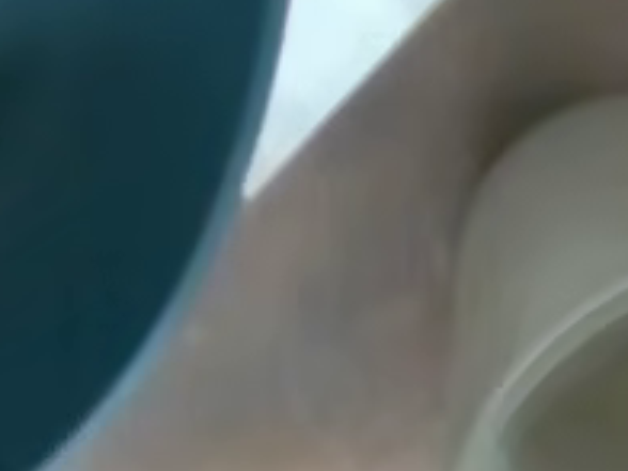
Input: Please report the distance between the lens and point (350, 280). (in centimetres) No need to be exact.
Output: Roughly 20 cm.
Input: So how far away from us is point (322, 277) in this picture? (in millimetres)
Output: 198 mm, roughly.
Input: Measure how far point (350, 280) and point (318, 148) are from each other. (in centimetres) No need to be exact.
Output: Around 3 cm, point to point.
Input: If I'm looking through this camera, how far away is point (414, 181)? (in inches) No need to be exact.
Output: Maybe 8 in.
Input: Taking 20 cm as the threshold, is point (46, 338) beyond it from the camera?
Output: No
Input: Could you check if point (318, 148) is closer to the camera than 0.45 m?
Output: Yes
